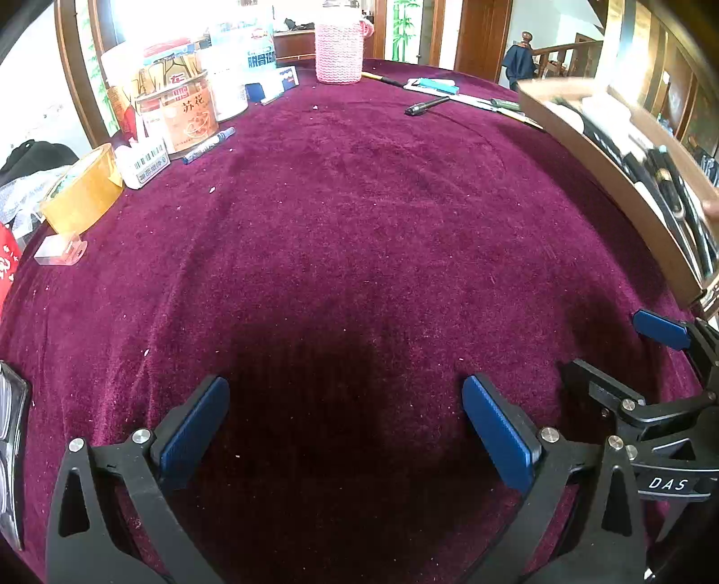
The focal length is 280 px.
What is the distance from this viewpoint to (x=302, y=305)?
0.134 meters

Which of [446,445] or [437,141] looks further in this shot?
[437,141]

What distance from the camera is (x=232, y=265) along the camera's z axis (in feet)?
0.484

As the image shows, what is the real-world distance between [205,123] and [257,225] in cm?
17.3

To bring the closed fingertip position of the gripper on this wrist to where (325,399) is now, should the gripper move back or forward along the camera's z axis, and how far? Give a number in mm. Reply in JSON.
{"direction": "back", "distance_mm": 21}

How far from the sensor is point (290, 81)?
1.064ft

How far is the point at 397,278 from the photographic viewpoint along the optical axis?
14.3 cm

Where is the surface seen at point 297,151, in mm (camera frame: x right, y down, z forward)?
(-42, -127, 218)

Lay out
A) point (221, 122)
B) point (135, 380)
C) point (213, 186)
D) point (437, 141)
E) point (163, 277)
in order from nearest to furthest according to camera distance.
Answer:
point (135, 380) < point (163, 277) < point (213, 186) < point (437, 141) < point (221, 122)

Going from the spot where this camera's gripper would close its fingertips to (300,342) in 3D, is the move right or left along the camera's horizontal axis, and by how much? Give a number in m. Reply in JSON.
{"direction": "left", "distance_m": 0.020}

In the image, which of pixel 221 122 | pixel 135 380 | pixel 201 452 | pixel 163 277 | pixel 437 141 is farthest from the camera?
pixel 221 122

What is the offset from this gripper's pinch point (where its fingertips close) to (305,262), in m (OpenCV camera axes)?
(-0.021, -0.053, 0.018)

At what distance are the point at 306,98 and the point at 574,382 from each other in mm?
414

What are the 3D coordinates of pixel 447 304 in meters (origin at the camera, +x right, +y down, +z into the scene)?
(0.052, 0.004, 0.134)

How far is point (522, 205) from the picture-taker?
0.610 ft

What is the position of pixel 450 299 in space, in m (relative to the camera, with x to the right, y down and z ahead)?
(0.054, 0.002, 0.136)

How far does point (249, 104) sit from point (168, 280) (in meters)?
0.304

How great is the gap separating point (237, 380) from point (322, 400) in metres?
0.039

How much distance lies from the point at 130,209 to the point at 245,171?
0.115m

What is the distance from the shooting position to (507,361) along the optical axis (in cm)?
11.7

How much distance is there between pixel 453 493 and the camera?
85mm

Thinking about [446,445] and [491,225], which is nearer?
[446,445]

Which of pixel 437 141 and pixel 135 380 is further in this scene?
pixel 437 141

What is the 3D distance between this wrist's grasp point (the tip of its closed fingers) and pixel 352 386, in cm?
1.9

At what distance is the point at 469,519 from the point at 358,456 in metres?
0.057

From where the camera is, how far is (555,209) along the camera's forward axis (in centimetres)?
18.8

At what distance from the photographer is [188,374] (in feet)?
0.368
